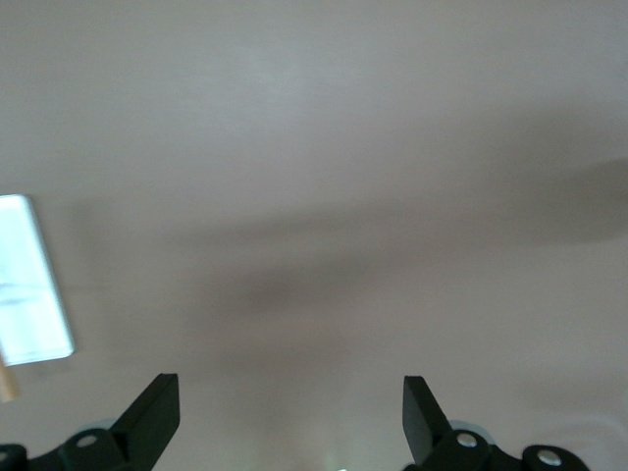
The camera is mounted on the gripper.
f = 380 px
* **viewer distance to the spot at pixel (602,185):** 569 mm
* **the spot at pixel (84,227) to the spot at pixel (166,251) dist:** 112 mm
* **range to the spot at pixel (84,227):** 516 mm
